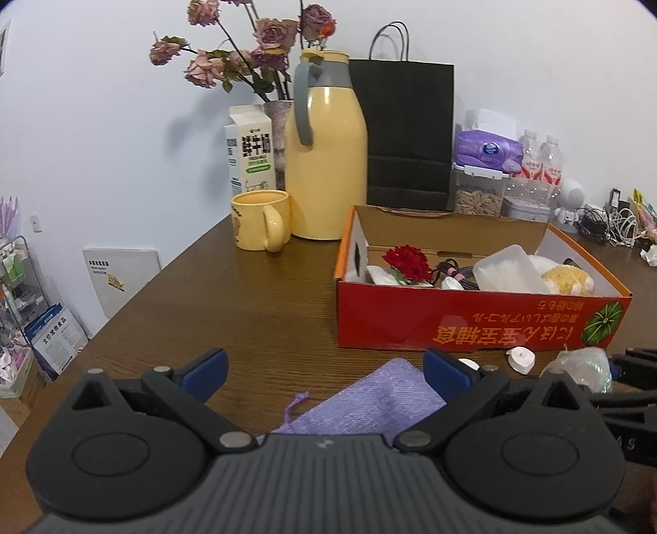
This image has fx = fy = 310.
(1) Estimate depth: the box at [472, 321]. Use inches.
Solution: Approximately 9.5 inches
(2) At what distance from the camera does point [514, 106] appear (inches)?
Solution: Approximately 21.4 inches
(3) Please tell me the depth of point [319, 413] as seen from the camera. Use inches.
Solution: Approximately 8.1 inches
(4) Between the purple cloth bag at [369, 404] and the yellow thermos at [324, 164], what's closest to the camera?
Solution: The purple cloth bag
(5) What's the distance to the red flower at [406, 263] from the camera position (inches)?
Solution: Approximately 13.1 inches
